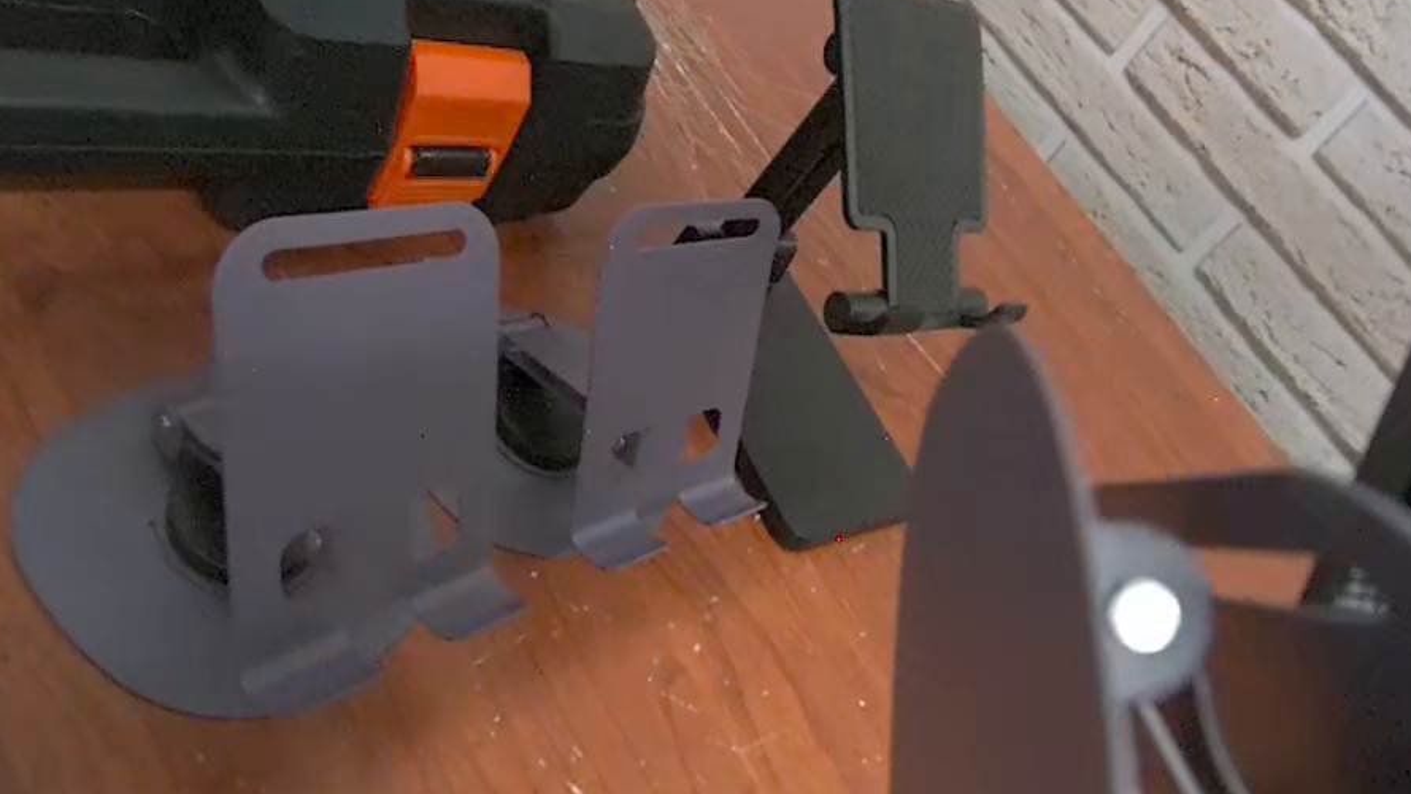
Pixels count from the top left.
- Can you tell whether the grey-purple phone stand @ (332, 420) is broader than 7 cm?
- Yes.
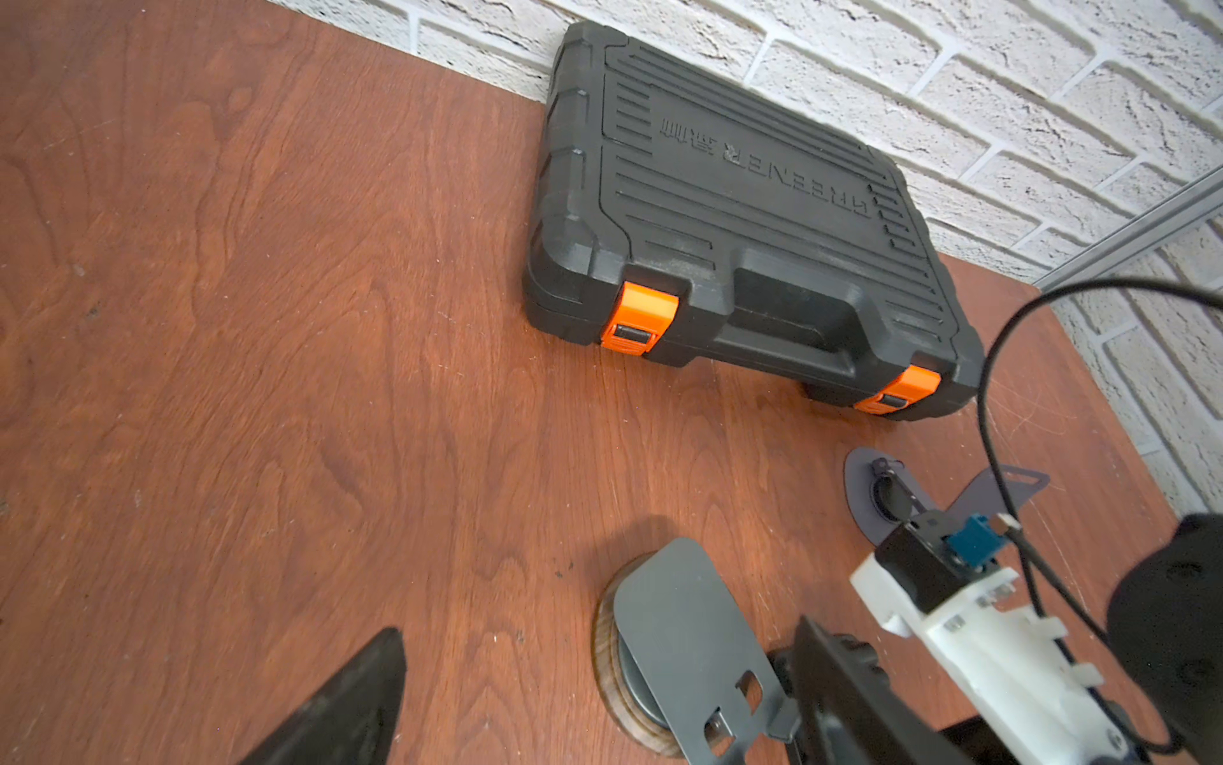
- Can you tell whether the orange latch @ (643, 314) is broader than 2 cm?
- Yes.
